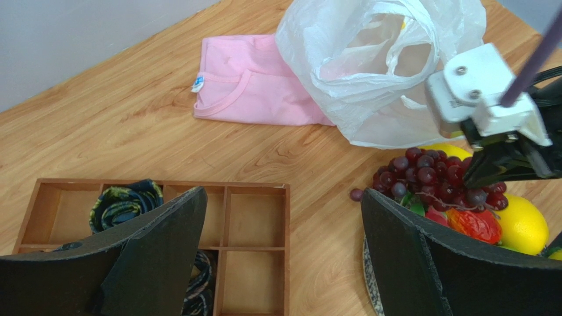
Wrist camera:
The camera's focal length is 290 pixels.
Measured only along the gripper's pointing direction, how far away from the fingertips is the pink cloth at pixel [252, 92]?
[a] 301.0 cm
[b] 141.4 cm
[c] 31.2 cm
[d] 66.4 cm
c
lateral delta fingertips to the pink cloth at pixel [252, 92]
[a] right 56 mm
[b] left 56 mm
b
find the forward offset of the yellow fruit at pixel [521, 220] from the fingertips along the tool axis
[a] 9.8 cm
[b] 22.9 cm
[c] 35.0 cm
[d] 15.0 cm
a
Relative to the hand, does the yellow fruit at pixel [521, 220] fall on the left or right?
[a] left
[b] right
b
